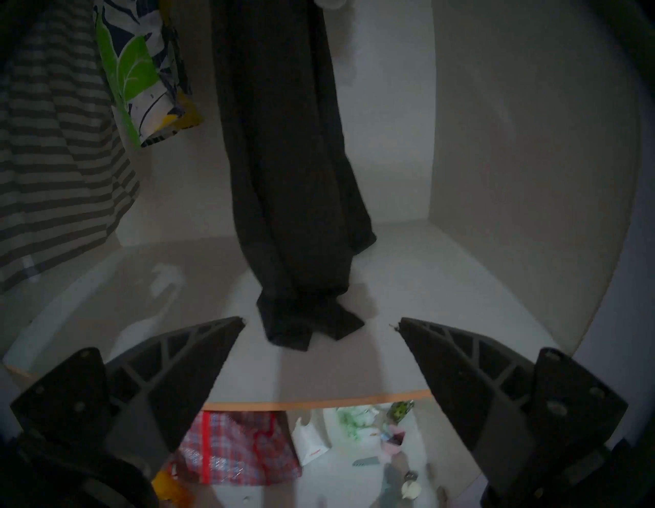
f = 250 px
I need to know which is nearer the camera, the spot at pixel [457, 281] or the spot at pixel [430, 250].
A) the spot at pixel [430, 250]
B) the spot at pixel [457, 281]
=> B
Quick sanity check: the spot at pixel [463, 252] more than 800 mm out from the camera?
A) No
B) Yes
=> A
How far does the camera sit from the spot at pixel [420, 155]?
A) 265 mm
B) 402 mm
C) 609 mm
=> C
how far apart the spot at pixel [430, 250] and the spot at pixel [92, 317]
A) 1346 mm
B) 654 mm
=> B
The spot at pixel [90, 259]: more than 1000 mm from the lens or not?
A) No
B) Yes
=> A
Hey, which is nearer the camera, the spot at pixel [92, 317] or the spot at pixel [172, 377]?
A) the spot at pixel [92, 317]
B) the spot at pixel [172, 377]
=> B
